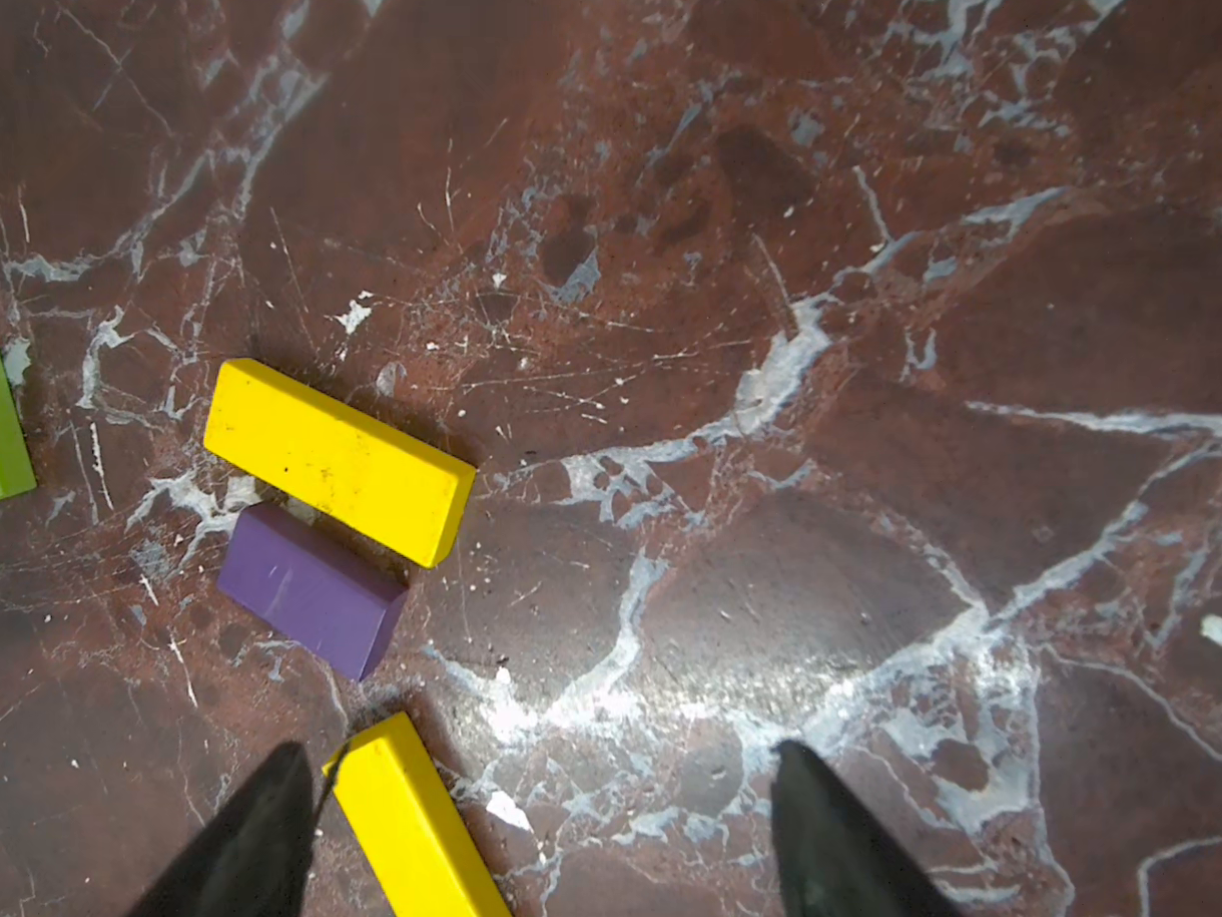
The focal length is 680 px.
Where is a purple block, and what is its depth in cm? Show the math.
Position in the image: (294, 579)
Edge pixels: (231, 540), (390, 639)
Size in the image = sqrt((390 - 231)^2 + (639 - 540)^2) = 187 px
Actual size: about 6.4 cm
Depth = focal length * actual size / size in the image = 680 * 6.4 / 187 = 23.3 cm
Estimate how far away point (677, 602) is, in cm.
20.1
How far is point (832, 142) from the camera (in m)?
0.177
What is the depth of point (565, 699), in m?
0.215
